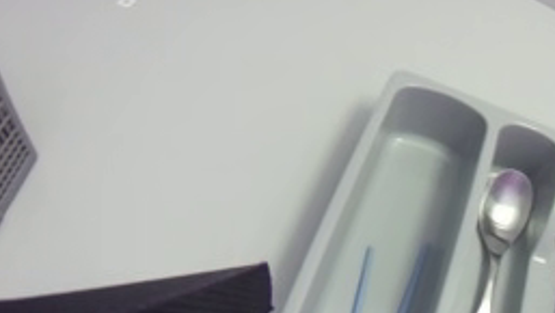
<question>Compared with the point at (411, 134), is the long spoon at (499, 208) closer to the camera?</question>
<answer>yes</answer>
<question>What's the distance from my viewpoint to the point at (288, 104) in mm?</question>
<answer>427mm</answer>
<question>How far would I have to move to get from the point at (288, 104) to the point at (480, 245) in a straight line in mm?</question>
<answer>200mm</answer>
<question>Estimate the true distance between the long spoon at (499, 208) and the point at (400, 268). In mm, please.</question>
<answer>91mm</answer>
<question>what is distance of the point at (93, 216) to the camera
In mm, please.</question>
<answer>358mm</answer>
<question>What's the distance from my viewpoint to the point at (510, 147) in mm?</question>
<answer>355mm</answer>
